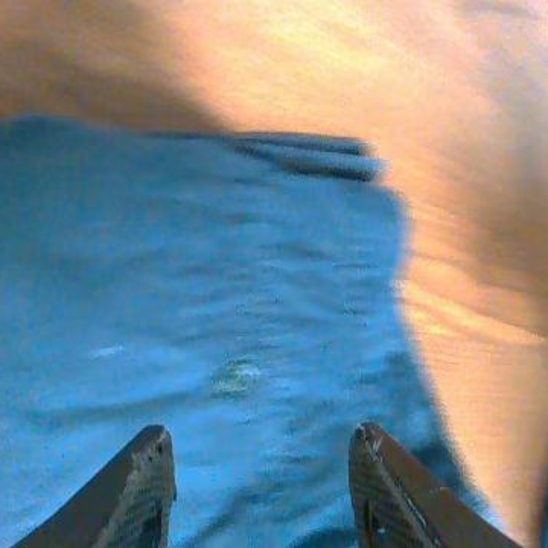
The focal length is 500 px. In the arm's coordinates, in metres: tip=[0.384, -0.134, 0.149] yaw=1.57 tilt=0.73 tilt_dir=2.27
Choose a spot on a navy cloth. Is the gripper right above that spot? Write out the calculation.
Navy cloth: at (169, 264)
Spot straight below the gripper: (64, 341)
Offset right in the image ≈ 0.050 m
Offset up in the image ≈ 0.036 m
Image right, in the arm's axes = (cos(yaw), sin(yaw)) = (cos(1.57), sin(1.57)) = (0.001, 1.000)
Image up, in the arm's axes = (-sin(yaw), cos(yaw)) = (-1.000, 0.001)
Move = offset right × image right + offset up × image up = 0.050 × (0.001, 1.000) + 0.036 × (-1.000, 0.001) = (-0.036, 0.050) m
Goal = tip + move = (0.384, -0.134) + (-0.036, 0.050) = (0.348, -0.084) m
Distance to move = √((-0.036)² + 0.050²) = 0.062 m
Lined up (within 0.02 m)? 0.062 ≥ 0.02, so no
